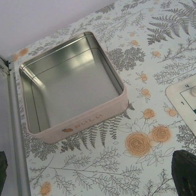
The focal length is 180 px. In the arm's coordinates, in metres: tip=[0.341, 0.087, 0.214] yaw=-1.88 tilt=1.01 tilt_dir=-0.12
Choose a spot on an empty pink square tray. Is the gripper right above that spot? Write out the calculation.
Empty pink square tray: at (82, 124)
Where the gripper would land: (129, 188)
Error right in the picture ≈ -0.064 m
Error up in the picture ≈ 0.101 m
Picture right, in the arm's axes = (cos(yaw), sin(yaw)) = (cos(-1.88), sin(-1.88)) = (-0.304, -0.953)
Picture up, in the arm's axes = (-sin(yaw), cos(yaw)) = (0.953, -0.304)
Move = error right * picture right + error up * picture up = -0.064 * (-0.304, -0.953) + 0.101 * (0.953, -0.304) = (0.116, 0.030) m
Target = tip + move = (0.341, 0.087) + (0.116, 0.030) = (0.457, 0.117) m
Distance to move = sqrt(0.116^2 + 0.030^2) = 0.120 m
Lined up (within 0.02 m)? 0.120 >= 0.02, so no
